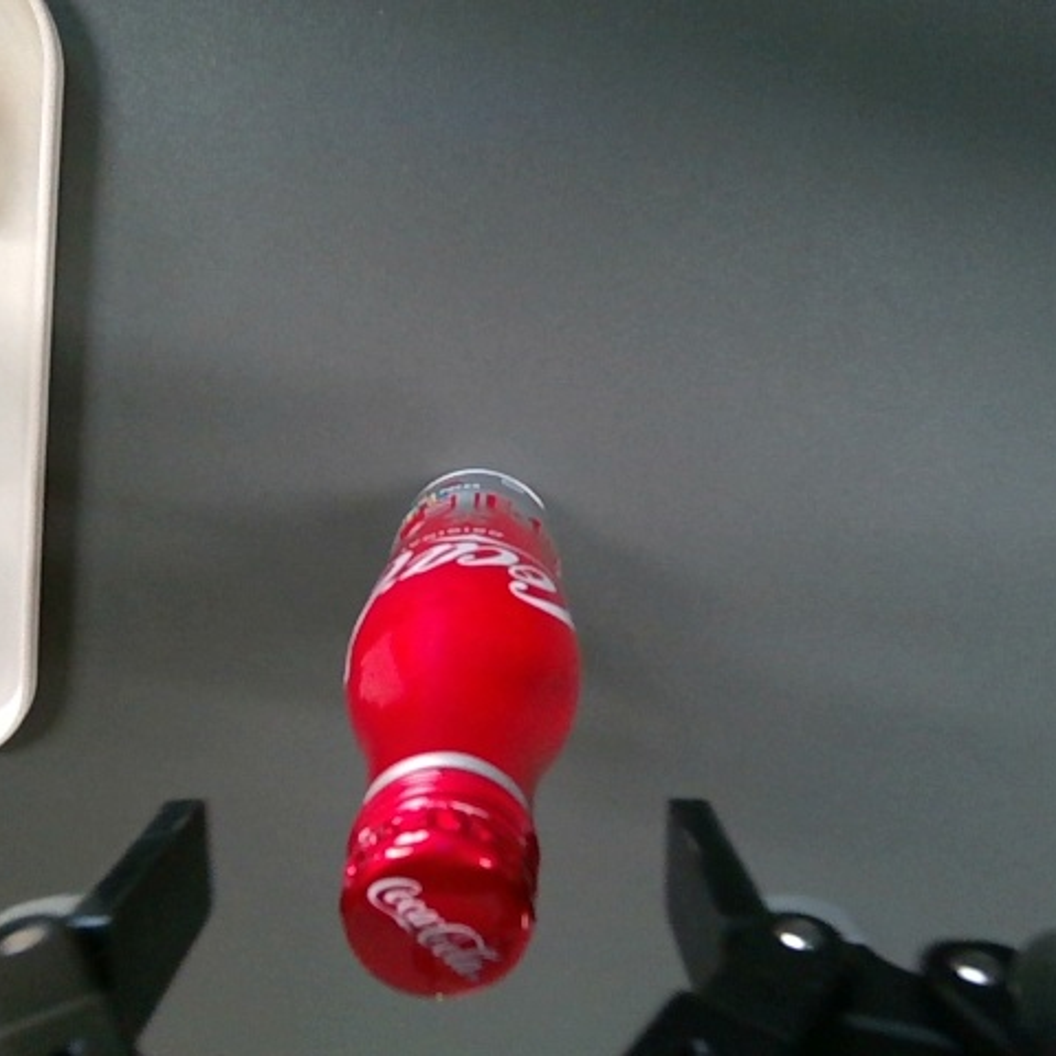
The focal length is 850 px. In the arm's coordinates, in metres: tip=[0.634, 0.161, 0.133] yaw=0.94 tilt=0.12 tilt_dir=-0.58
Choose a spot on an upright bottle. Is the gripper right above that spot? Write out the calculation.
Upright bottle: pixel (456, 738)
Going straight down, the gripper lands at: (428, 819)
Gap right in the picture ≈ 0.006 m
Gap up in the picture ≈ 0.023 m
Picture right, in the arm's axes = (cos(yaw), sin(yaw)) = (cos(0.94), sin(0.94)) = (0.590, 0.808)
Picture up, in the arm's axes = (-sin(yaw), cos(yaw)) = (-0.808, 0.590)
Move = gap right * picture right + gap up * picture up = 0.006 * (0.590, 0.808) + 0.023 * (-0.808, 0.590) = (-0.015, 0.018) m
Goal = tip + move = (0.634, 0.161) + (-0.015, 0.018) = (0.619, 0.179) m
Length of the move = sqrt((-0.015)^2 + 0.018^2) = 0.023 m
Lined up (within 0.02 m)? 0.023 >= 0.02, so no
